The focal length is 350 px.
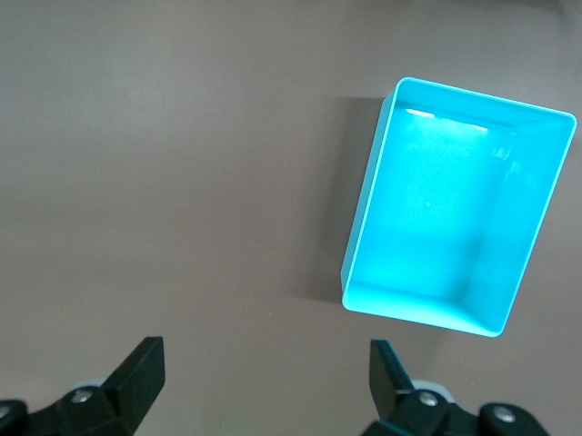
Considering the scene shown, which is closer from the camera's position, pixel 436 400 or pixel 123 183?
pixel 436 400

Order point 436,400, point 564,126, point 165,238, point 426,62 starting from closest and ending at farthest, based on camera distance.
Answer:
1. point 436,400
2. point 564,126
3. point 426,62
4. point 165,238

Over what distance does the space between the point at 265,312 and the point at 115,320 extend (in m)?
0.26

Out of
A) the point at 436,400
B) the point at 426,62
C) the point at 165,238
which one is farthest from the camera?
the point at 165,238

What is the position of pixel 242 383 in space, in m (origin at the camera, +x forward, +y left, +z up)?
(0.632, 0.092, -0.297)

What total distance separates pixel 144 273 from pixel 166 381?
20.7 cm

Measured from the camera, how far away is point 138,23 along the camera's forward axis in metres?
0.52

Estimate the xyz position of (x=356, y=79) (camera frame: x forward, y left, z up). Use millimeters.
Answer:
(533, -96, 213)

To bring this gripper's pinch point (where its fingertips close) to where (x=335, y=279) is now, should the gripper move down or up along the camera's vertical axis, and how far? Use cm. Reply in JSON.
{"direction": "down", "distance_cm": 4.1}

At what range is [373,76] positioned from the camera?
0.53m

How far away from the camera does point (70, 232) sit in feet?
1.89

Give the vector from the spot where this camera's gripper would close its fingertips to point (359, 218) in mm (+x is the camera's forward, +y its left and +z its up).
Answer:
(359, -109, 61)

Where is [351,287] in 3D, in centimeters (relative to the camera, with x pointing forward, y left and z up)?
(56.9, -9.4, -11.0)

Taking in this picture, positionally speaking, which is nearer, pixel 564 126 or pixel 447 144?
pixel 564 126

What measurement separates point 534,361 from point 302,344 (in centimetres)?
41.6

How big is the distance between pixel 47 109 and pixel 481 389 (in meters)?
0.87

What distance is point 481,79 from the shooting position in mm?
533

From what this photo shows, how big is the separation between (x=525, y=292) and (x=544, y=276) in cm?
4.1

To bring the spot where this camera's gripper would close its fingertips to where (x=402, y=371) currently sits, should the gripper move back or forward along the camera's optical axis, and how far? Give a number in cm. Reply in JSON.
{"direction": "back", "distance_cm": 4.2}

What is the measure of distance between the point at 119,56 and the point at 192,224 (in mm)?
276

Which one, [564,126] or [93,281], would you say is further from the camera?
[93,281]

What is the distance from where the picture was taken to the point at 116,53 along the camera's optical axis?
1.716 ft

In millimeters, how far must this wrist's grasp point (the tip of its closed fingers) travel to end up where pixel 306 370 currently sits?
510

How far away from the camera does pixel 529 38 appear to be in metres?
0.52

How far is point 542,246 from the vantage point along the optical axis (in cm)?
58.3

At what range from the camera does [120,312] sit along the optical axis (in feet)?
1.98

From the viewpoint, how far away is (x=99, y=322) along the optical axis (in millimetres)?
608
